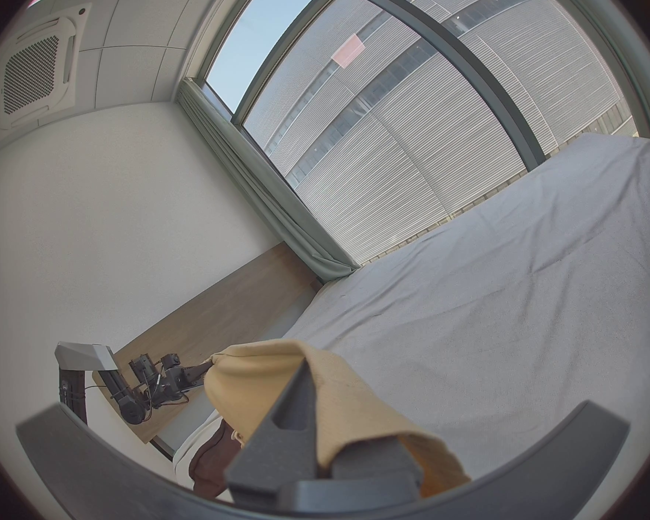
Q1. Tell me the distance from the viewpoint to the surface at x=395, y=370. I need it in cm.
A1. 37.5 centimetres

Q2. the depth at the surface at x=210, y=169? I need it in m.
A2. 1.353 metres

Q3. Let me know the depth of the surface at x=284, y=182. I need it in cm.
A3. 127.1 centimetres

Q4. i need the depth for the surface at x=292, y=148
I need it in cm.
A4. 127.4 centimetres

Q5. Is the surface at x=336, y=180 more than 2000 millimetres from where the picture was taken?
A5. no

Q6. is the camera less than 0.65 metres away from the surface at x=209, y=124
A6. no

